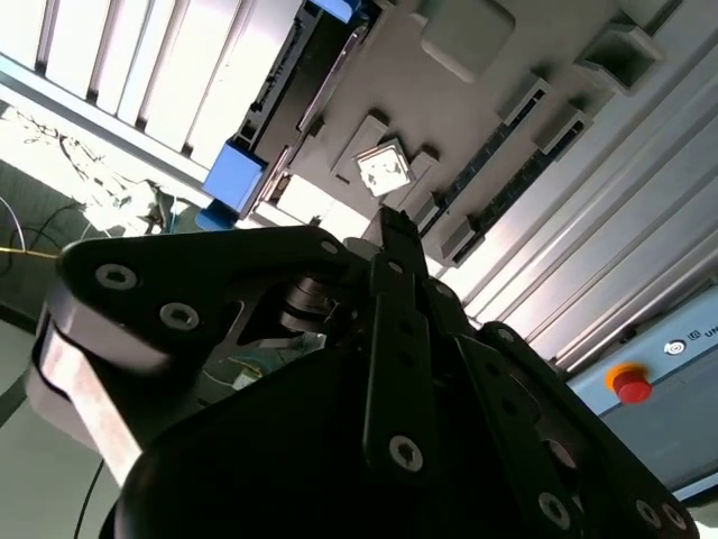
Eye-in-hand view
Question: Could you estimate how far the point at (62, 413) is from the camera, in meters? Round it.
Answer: ~0.09 meters

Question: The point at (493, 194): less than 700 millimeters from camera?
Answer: yes

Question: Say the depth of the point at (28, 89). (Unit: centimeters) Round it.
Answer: ~34 centimeters

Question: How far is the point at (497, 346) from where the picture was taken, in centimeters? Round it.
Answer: ~12 centimeters

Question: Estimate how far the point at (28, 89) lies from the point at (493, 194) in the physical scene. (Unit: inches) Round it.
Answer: ~15 inches

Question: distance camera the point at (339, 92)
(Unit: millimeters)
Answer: ~320 millimeters

